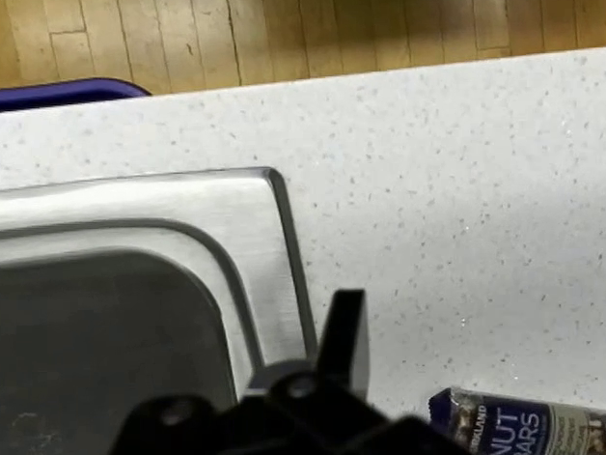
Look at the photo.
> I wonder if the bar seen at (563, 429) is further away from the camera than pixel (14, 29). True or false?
false
